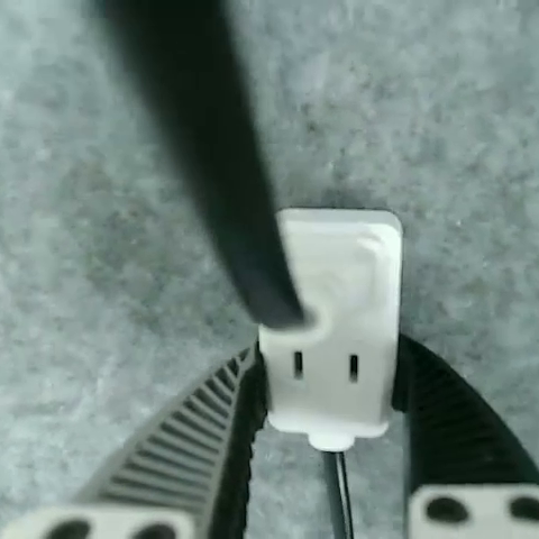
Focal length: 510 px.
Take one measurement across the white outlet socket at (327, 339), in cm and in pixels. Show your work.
True span ≈ 5.7 cm
Opposite edges: (319, 449), (337, 209)
Span in the image = sqrt((337 - 319)^2 + (449 - 209)^2) = 241 px
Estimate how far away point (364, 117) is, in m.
0.104
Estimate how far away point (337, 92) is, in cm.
10.3
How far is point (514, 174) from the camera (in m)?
0.107
